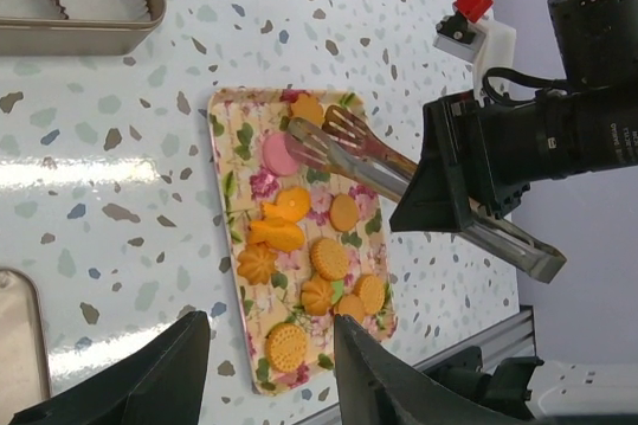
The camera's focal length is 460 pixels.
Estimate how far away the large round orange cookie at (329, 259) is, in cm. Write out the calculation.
Physical size ~ 4.4 cm
Edge pixels: (329, 239), (329, 279)
Apparent size = 279 - 239 = 40 px
Depth = focal length * physical size / apparent size = 460 * 4.4 / 40 = 50.6 cm
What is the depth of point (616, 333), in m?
0.736
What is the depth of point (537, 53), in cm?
77.0
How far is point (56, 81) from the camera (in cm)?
34.4
